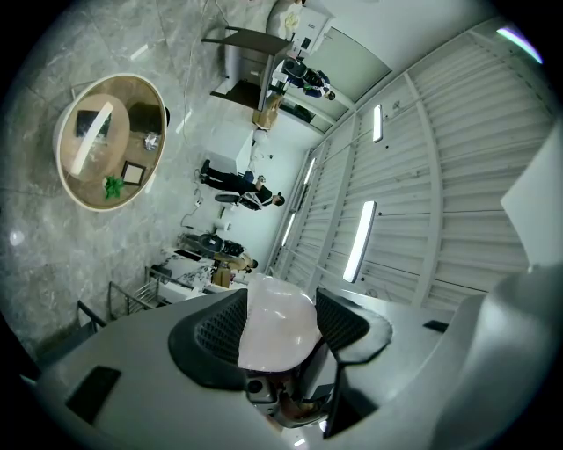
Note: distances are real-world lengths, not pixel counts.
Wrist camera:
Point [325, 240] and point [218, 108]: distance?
approx 10.1 feet
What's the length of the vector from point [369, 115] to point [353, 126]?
They're about 1.9 feet apart.
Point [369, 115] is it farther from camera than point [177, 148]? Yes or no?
yes
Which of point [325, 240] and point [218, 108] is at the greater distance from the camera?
Point [325, 240] is the farther one.
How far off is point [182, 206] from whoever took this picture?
Depth: 6.3 feet.
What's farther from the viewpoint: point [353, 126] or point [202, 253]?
Point [353, 126] is more distant.
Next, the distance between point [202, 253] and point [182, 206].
Roughly 3.2 feet in a straight line.
